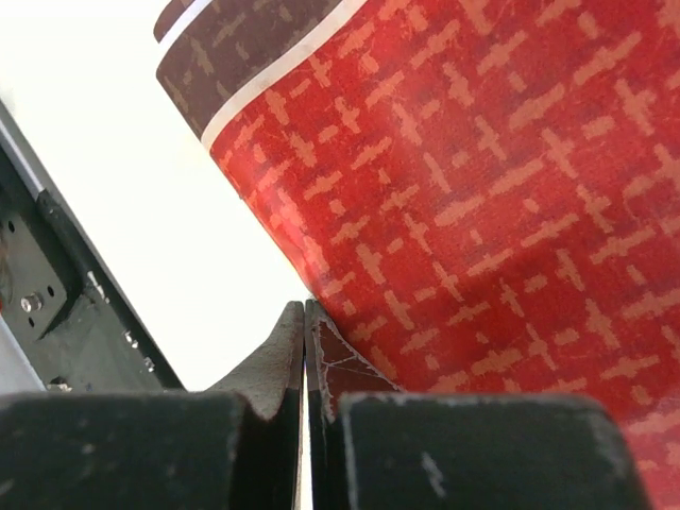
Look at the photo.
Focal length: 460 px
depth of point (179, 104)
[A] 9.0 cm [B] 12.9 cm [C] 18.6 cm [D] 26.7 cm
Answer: B
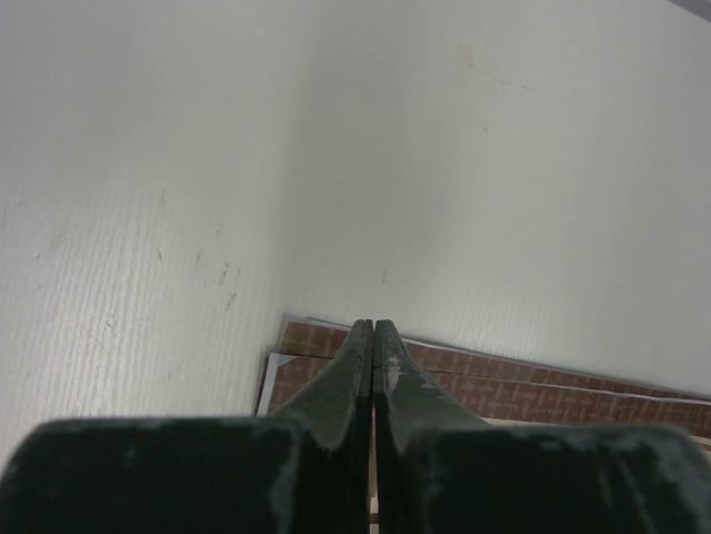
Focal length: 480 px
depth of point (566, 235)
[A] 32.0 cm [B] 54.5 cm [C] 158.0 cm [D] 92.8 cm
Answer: A
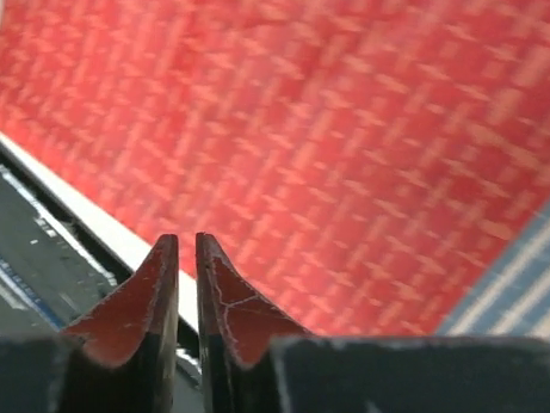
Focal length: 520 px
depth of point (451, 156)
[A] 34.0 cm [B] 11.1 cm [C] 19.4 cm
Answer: C
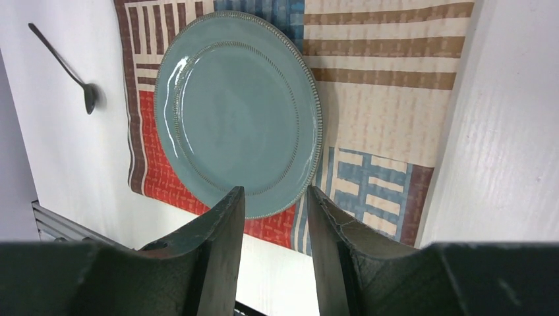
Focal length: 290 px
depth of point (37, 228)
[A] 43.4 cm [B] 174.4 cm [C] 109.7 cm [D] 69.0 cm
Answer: D
